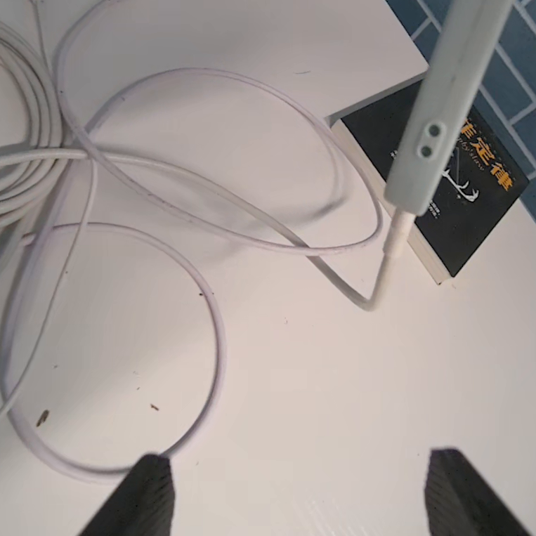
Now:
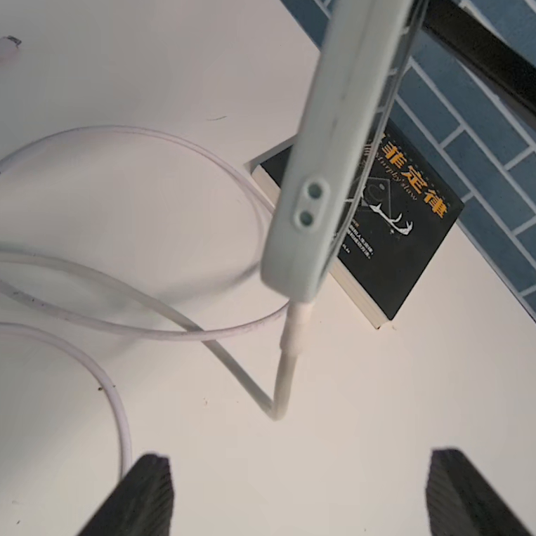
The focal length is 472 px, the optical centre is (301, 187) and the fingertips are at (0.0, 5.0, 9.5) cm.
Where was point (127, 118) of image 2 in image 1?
[225, 63]
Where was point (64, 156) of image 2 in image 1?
[176, 89]
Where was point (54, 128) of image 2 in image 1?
[166, 65]
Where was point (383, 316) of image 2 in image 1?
[446, 272]
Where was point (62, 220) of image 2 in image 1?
[176, 144]
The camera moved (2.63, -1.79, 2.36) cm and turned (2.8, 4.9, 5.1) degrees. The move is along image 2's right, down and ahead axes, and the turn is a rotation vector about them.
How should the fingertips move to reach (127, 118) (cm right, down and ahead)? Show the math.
In image 1: (225, 63)
Lens distortion: small
With the camera's turn undone = (225, 63) rotated by (-2.8, -4.9, -5.1) degrees = (174, 94)
Shift in x = 174 - 127 = 47 px
Pixels from centre = 174 - 301 = -127 px
Depth = (focal length * move right - pixels from centre * move ahead) / shift = (472 * 2.63 - (-127) * 2.36) / 47 = (1241.36 - (-299.72)) / 47 = 1541.08 / 47 = 32.8 cm
Right of the camera ≈ -12.1 cm
Down from the camera ≈ -4.5 cm
From the fingertips = (right, down, depth) - fingertips = (-12.1, -4.5, 32.8) - (0.0, 5.0, 9.5) = (-12.1, -9.5, 23.3) cm
If I closed now, would that point be between the fingertips? no
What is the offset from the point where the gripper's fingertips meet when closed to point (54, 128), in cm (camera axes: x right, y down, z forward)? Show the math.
In image 1: (166, 65)
Lens distortion: small
With the camera's turn undone = (166, 65) rotated by (-2.8, -4.9, -5.1) degrees = (113, 101)
Shift in x = 113 - 54 = 59 px
Pixels from centre = 113 - 301 = -188 px
Depth = (focal length * move right - pixels from centre * move ahead) / shift = (472 * 2.63 - (-188) * 2.36) / 59 = (1241.36 - (-443.68)) / 59 = 1685.04 / 59 = 28.6 cm
Right of the camera ≈ -15.0 cm
Down from the camera ≈ -3.4 cm
From the fingertips = (right, down, depth) - fingertips = (-15.0, -3.4, 28.6) - (0.0, 5.0, 9.5) = (-15.0, -8.4, 19.1) cm
If I closed now, would that point be between the fingertips? no
